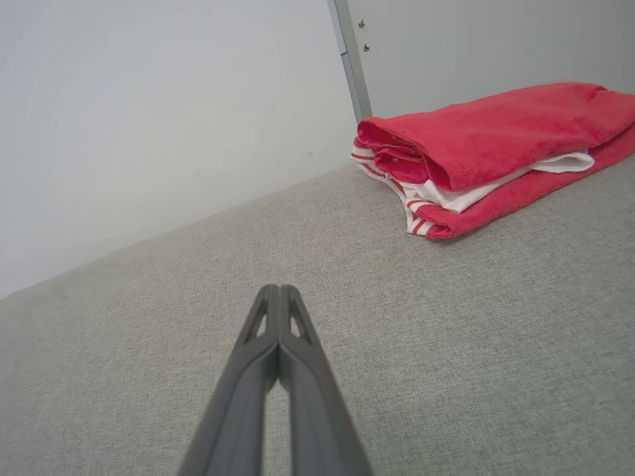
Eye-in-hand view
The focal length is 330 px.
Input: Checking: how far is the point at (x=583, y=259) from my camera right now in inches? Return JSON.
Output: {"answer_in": 7.9}
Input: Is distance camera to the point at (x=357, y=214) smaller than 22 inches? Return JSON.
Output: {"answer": true}
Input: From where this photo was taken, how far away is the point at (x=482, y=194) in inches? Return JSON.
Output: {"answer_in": 9.6}
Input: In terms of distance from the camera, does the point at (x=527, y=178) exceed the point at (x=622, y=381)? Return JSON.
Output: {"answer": true}
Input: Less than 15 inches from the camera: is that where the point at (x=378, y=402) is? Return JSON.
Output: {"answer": true}
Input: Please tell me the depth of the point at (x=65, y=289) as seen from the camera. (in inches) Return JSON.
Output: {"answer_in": 15.3}
